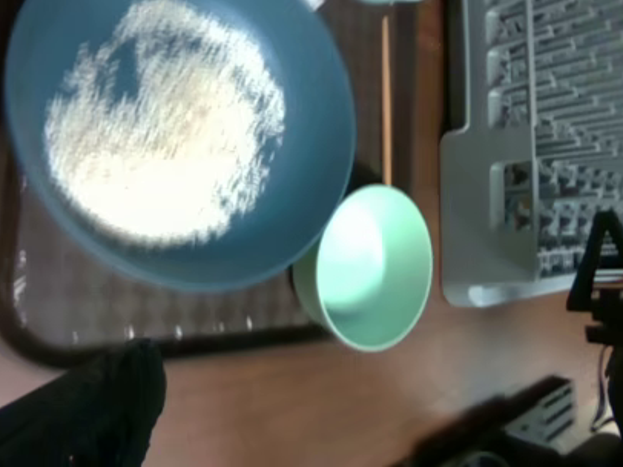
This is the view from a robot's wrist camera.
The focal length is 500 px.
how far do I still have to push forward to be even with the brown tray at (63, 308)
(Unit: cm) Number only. 13.4
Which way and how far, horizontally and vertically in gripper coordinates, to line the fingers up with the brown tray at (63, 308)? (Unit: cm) 16.8 to the left and 9.6 down
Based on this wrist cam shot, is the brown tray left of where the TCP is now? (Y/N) Y
